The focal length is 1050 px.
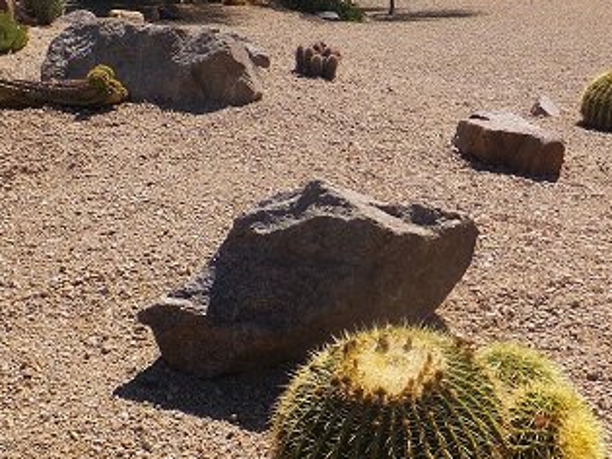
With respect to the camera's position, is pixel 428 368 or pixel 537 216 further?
pixel 537 216

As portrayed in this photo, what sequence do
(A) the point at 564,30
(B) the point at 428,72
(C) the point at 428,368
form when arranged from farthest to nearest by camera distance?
(A) the point at 564,30
(B) the point at 428,72
(C) the point at 428,368

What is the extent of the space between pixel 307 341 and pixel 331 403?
1279 mm

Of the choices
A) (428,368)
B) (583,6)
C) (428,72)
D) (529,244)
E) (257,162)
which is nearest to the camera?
(428,368)

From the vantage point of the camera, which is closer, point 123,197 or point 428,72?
point 123,197

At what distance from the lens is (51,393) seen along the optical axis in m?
5.69

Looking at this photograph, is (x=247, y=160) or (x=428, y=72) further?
(x=428, y=72)

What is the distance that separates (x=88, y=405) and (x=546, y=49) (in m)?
12.6

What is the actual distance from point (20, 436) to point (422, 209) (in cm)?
239

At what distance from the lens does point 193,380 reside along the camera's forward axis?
5675 millimetres

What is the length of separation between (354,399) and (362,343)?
1.06 ft

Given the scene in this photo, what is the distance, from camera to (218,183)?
825 cm

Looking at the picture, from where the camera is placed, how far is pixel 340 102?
10.9 metres

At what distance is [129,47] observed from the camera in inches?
410

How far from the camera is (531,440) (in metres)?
4.40

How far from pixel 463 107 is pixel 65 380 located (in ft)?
22.3

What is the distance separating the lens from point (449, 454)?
4159 mm

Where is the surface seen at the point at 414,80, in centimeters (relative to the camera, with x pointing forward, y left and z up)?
(1298, -135, 184)

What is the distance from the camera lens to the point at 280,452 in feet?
14.6

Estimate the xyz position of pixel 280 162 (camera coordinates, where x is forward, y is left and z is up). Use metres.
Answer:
(8.77, 0.20, 0.56)

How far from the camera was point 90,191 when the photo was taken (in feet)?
26.5

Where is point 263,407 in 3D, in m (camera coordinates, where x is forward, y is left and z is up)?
(5.43, 0.22, -0.91)

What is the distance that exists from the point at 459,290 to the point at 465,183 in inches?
82.0
